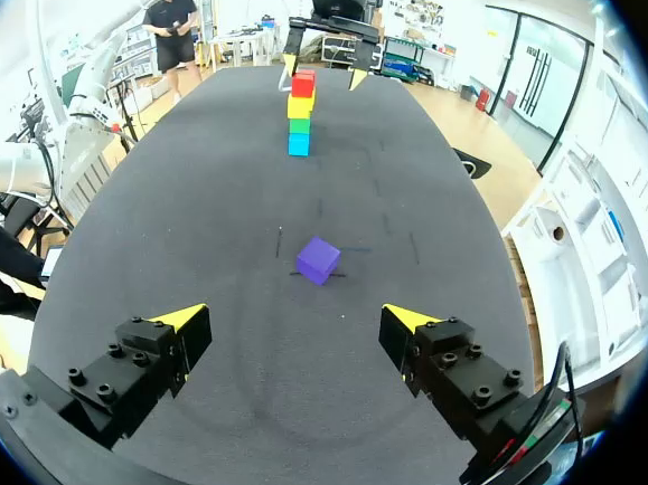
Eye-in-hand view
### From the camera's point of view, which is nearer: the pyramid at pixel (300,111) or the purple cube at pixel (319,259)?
purple cube

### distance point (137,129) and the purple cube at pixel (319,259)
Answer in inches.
111.6

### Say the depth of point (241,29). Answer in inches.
66.8

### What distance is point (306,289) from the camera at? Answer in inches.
9.0

